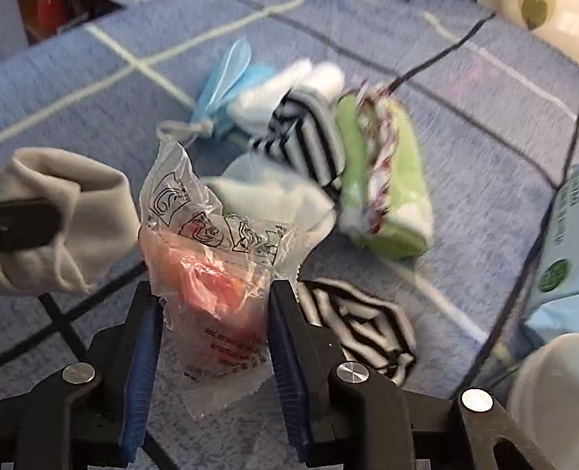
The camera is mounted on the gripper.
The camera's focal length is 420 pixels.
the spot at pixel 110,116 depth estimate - 10.6 inches
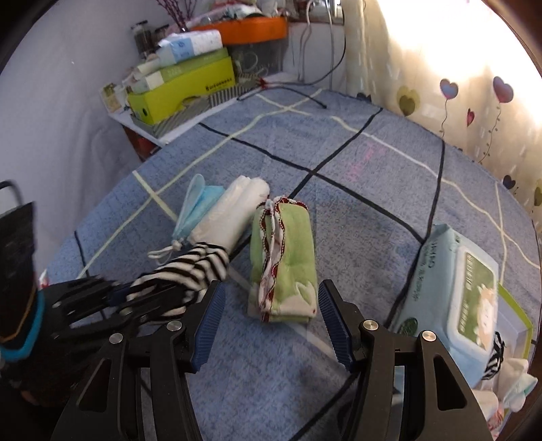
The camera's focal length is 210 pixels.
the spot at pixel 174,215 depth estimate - 9.6 inches
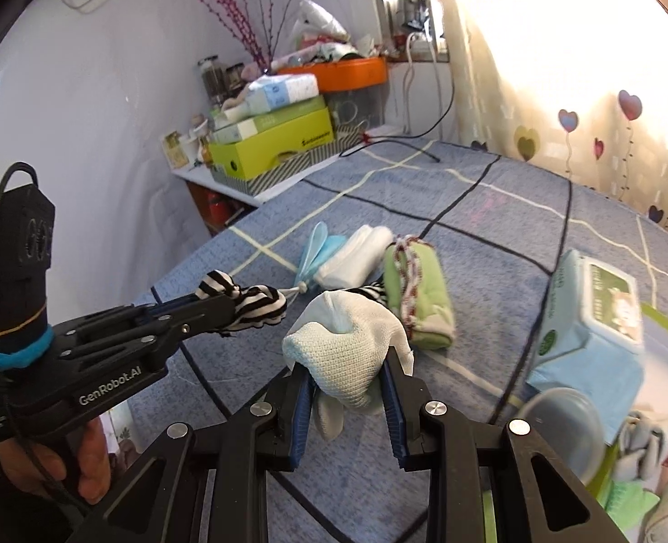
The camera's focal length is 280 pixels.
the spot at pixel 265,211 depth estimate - 17.3 inches
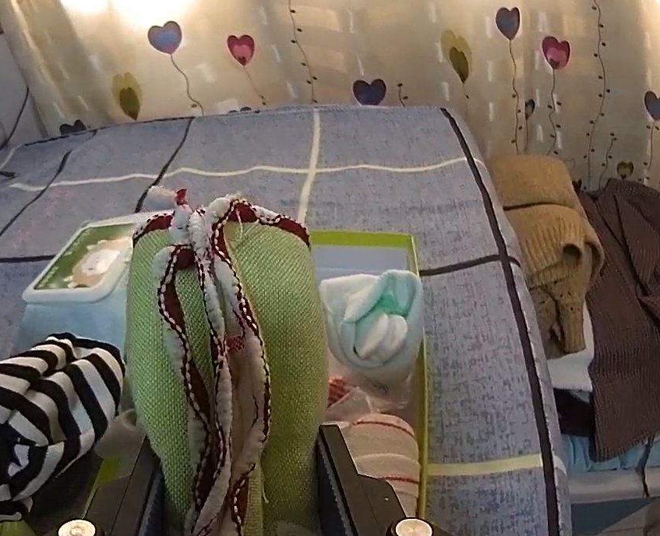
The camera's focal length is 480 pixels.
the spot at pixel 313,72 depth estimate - 26.4 inches
